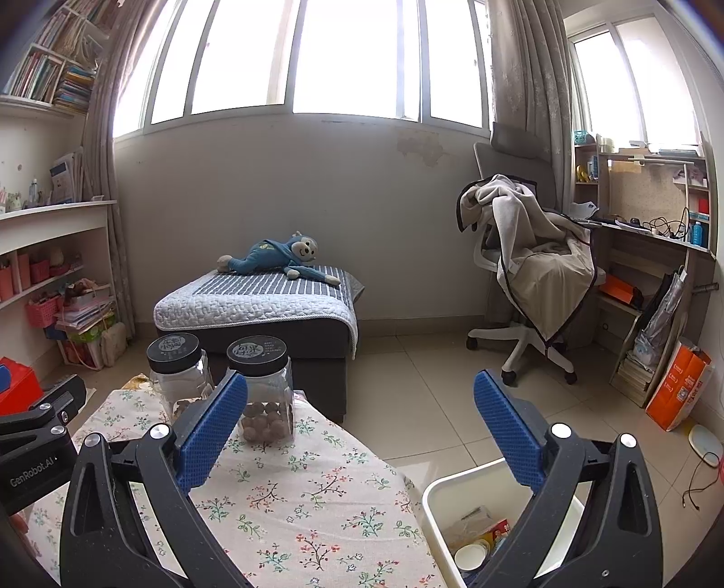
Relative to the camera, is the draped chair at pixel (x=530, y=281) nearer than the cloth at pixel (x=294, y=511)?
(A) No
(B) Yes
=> A
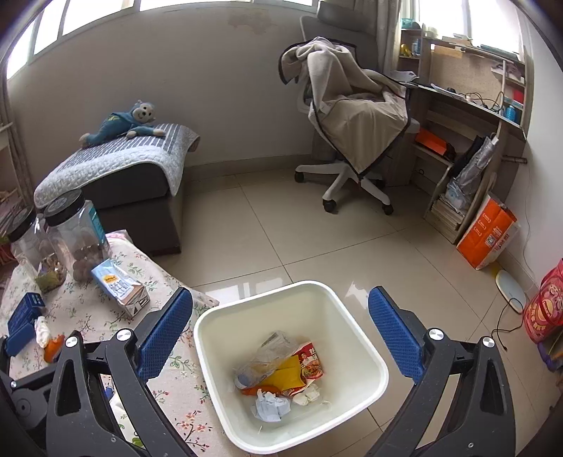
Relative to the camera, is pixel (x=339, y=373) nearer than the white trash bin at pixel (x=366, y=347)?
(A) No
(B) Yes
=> A
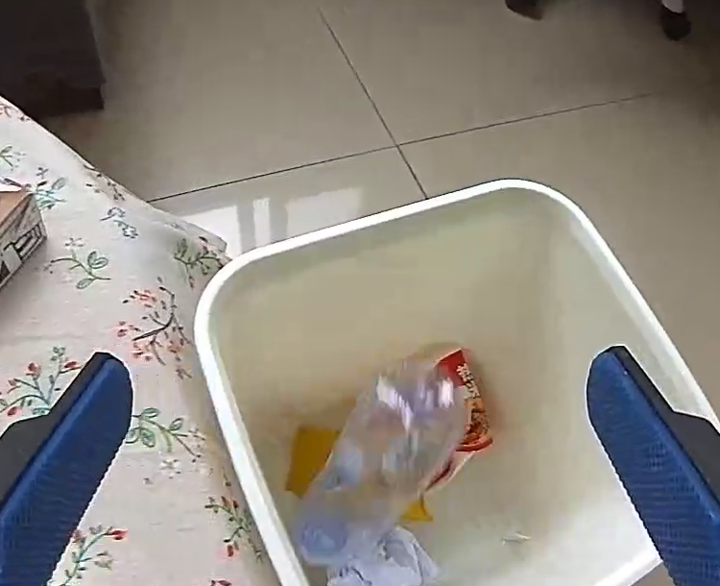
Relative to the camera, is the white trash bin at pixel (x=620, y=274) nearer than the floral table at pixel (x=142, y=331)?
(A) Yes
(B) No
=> B
